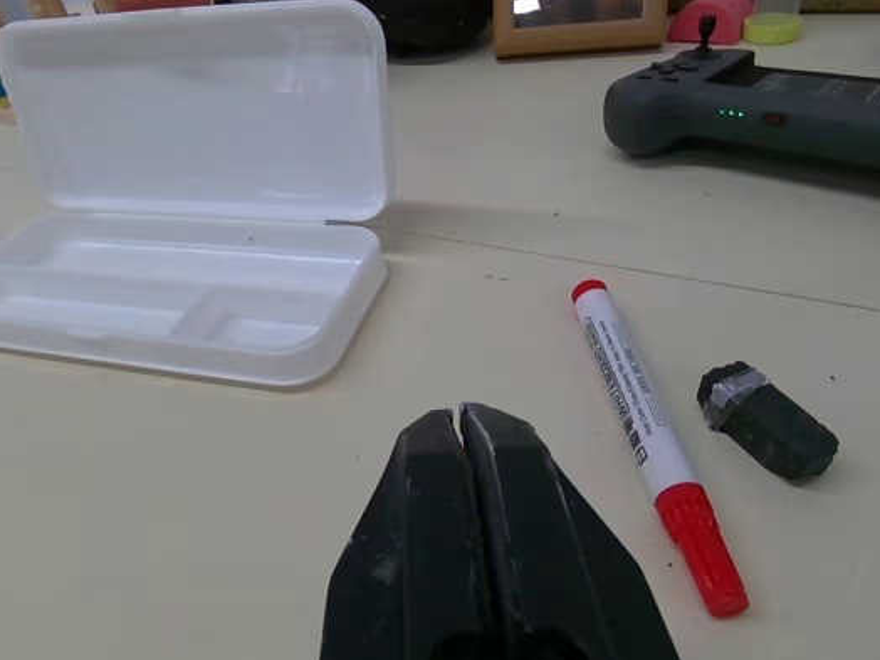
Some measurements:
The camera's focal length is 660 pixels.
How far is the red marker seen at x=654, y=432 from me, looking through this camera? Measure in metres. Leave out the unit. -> 0.192
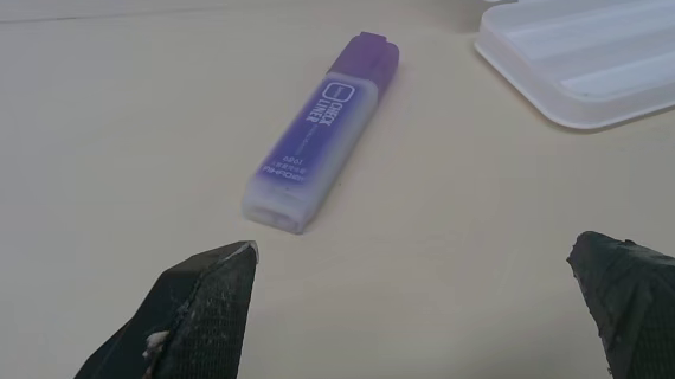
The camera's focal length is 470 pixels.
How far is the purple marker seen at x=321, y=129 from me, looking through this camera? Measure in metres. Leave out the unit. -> 0.177
